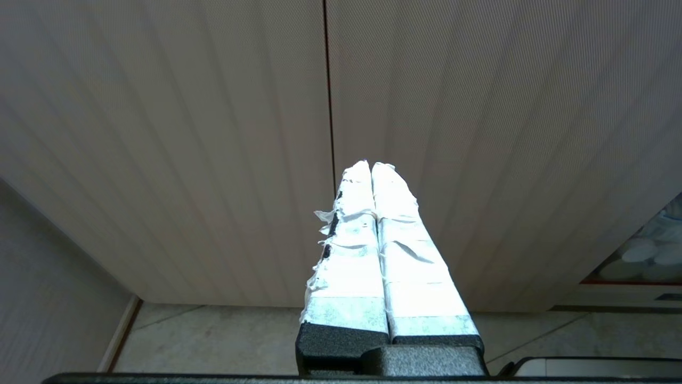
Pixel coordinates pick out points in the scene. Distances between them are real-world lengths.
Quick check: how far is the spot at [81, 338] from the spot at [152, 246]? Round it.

Roughly 10 inches

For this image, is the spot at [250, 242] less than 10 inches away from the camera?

No

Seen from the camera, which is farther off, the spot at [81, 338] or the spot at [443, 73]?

The spot at [81, 338]

